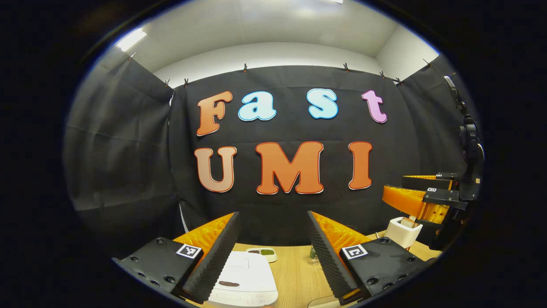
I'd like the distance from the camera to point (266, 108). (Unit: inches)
Around 30.8in.
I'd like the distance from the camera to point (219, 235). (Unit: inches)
Around 3.5in.
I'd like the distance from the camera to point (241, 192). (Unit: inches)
Around 29.7in.
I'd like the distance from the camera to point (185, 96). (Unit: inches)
Around 36.7in.
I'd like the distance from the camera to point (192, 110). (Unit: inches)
Around 35.2in.
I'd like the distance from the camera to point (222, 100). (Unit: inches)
Around 33.8in.
